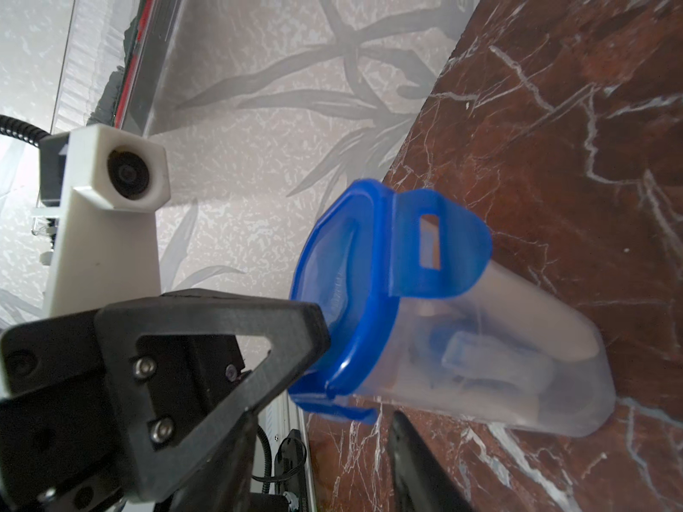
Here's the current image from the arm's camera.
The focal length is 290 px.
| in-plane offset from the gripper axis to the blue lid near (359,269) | Right: 0.012 m; up: 0.043 m. |
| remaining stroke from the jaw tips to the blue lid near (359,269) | 0.019 m. |
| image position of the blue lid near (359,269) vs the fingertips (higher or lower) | Higher. |
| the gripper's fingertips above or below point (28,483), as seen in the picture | Above. |
